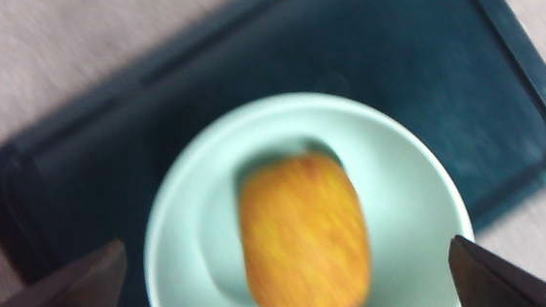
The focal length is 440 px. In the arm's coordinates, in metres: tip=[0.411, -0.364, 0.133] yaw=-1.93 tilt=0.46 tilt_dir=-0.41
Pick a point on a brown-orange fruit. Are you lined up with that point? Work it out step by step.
Brown-orange fruit: at (304, 241)
Where the gripper would land: (288, 231)
Error right in the picture ≈ 0.007 m
Error up in the picture ≈ -0.004 m
Picture right, in the arm's axes = (cos(yaw), sin(yaw)) = (cos(-1.93), sin(-1.93)) = (-0.352, -0.936)
Picture up, in the arm's axes = (-sin(yaw), cos(yaw)) = (0.936, -0.352)
Move = error right * picture right + error up * picture up = 0.007 * (-0.352, -0.936) + (-0.004) * (0.936, -0.352) = (-0.006, -0.005) m
New position = tip + move = (0.411, -0.364) + (-0.006, -0.005) = (0.405, -0.369) m
Distance to move = sqrt((-0.006)^2 + (-0.005)^2) = 0.008 m
Lined up (within 0.02 m)? 0.008 < 0.02, so yes
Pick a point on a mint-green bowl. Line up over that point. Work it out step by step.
Mint-green bowl: at (412, 179)
Where the gripper would land: (288, 231)
Error right in the picture ≈ 0.052 m
Error up in the picture ≈ 0.021 m
Picture right, in the arm's axes = (cos(yaw), sin(yaw)) = (cos(-1.93), sin(-1.93)) = (-0.352, -0.936)
Picture up, in the arm's axes = (-sin(yaw), cos(yaw)) = (0.936, -0.352)
Move = error right * picture right + error up * picture up = 0.052 * (-0.352, -0.936) + 0.021 * (0.936, -0.352) = (0.001, -0.056) m
New position = tip + move = (0.411, -0.364) + (0.001, -0.056) = (0.412, -0.420) m
Distance to move = sqrt(0.001^2 + (-0.056)^2) = 0.056 m
Lined up already (within 0.02 m)? 0.056 >= 0.02, so no
